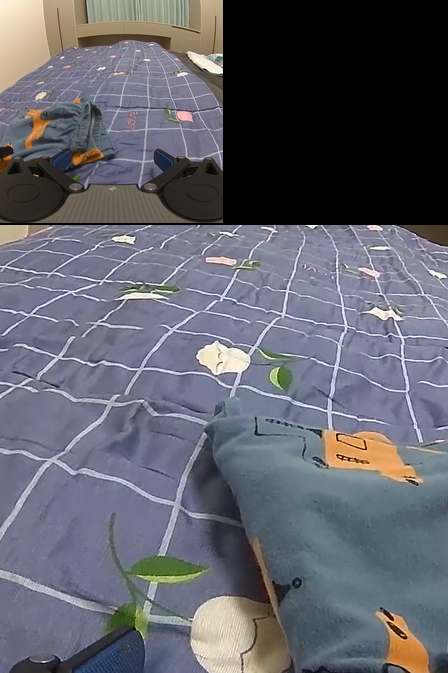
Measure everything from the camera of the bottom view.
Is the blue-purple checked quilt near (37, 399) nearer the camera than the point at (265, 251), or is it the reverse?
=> the blue-purple checked quilt near (37, 399)
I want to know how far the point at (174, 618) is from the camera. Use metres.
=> 0.167 metres
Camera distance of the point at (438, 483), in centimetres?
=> 18.4 centimetres
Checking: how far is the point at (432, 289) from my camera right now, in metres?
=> 0.688 metres
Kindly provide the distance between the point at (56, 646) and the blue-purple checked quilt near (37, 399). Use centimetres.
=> 16.7 centimetres
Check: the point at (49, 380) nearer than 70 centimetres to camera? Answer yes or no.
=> yes
